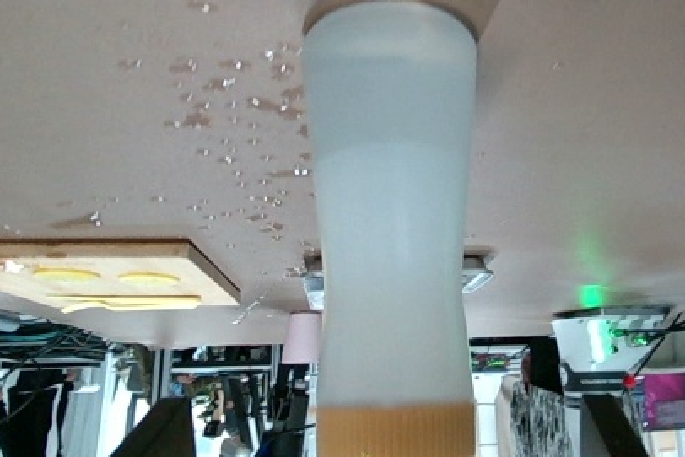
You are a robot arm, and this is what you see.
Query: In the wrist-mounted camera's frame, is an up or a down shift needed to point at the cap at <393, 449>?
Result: down
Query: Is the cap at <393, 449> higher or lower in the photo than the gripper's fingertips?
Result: lower
